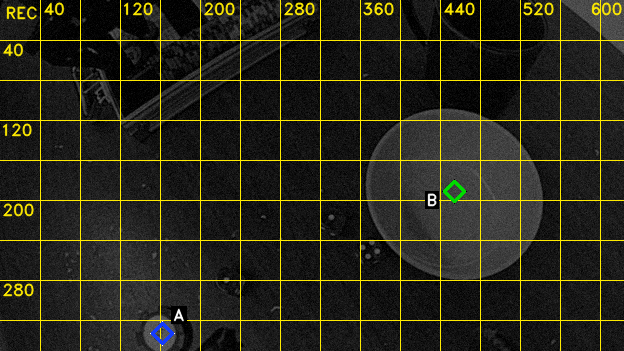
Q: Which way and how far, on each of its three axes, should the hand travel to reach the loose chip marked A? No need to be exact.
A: Left: 5 in; down: 4 in; forward: 3 in.
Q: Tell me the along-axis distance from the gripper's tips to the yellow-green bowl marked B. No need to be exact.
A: 6 in.
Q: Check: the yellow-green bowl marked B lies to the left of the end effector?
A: No.
